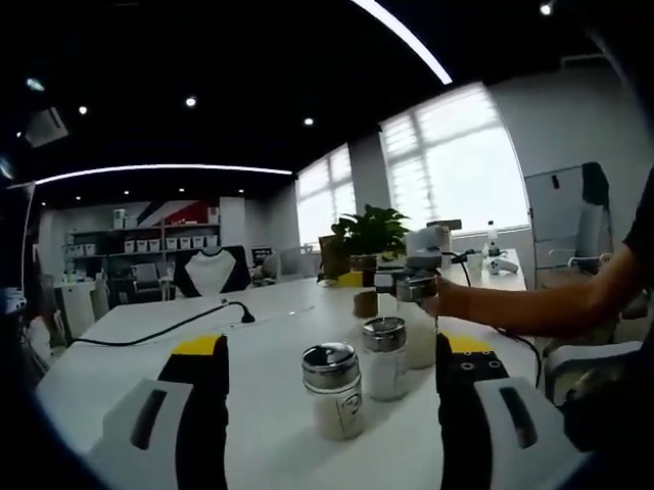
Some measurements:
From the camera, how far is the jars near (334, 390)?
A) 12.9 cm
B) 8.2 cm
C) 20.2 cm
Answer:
A
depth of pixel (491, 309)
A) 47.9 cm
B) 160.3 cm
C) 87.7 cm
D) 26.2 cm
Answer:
D
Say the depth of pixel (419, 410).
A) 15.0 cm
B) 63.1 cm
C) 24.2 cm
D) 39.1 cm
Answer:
A
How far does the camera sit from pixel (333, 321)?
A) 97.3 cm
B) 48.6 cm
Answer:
B
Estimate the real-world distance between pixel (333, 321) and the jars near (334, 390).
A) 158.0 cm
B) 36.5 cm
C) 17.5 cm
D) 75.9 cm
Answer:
B
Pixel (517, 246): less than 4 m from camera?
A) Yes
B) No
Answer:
A
